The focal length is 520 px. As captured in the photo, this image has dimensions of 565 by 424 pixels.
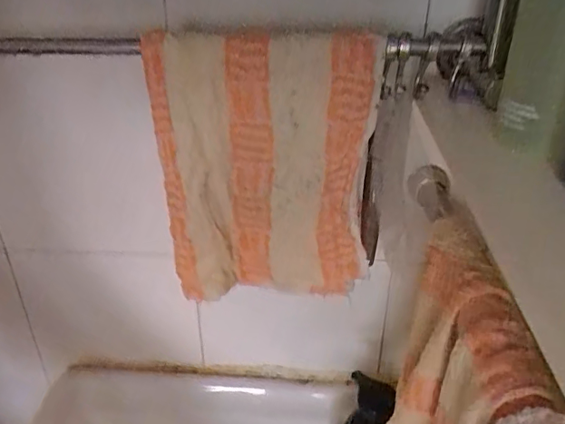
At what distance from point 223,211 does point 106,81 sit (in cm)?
13.1

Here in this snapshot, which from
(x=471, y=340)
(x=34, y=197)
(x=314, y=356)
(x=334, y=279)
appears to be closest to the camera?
(x=471, y=340)

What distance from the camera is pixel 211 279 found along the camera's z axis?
0.41 meters

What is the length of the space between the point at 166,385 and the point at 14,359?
0.619 ft

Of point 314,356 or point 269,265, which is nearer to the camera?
point 269,265

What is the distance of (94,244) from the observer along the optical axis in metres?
0.52

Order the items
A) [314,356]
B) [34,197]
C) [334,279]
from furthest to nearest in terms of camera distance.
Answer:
1. [314,356]
2. [34,197]
3. [334,279]

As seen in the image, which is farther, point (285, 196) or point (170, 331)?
point (170, 331)

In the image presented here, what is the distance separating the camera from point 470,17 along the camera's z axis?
38.3 centimetres

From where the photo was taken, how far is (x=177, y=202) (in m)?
0.38

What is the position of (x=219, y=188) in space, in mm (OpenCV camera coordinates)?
(-47, -18, 390)

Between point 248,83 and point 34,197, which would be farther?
point 34,197

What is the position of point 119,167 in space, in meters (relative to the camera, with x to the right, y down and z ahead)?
(-0.143, -0.039, 0.448)

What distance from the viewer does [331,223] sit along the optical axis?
400 mm

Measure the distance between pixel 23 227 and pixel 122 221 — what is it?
0.12 metres

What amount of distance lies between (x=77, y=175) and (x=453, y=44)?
0.34 metres

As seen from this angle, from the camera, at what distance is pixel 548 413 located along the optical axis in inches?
8.32

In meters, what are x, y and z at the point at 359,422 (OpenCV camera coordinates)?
(0.071, 0.195, 0.479)

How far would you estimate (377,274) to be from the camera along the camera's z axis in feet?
1.42

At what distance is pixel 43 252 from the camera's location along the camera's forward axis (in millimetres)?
537

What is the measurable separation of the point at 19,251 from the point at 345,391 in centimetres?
38.6

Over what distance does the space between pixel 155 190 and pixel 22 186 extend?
14.9 cm

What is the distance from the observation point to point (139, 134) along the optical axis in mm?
412
